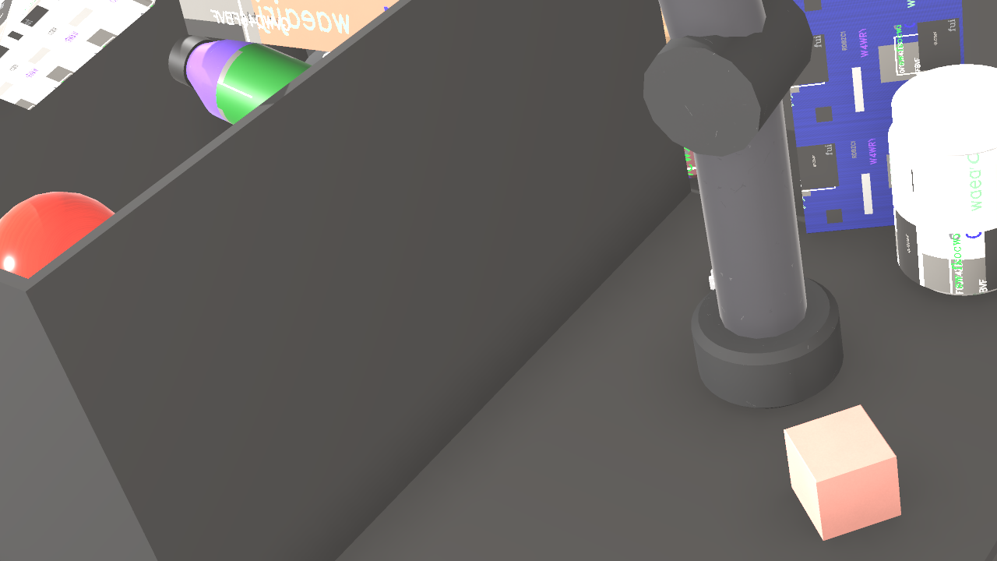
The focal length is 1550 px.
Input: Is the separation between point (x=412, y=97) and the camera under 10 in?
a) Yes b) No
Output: b
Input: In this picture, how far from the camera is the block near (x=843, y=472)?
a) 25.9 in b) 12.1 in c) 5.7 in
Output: a
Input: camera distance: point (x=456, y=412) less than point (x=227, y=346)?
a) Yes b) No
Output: b
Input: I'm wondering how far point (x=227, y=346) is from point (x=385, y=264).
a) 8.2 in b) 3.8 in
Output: b
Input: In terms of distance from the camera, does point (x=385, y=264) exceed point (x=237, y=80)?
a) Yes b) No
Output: b
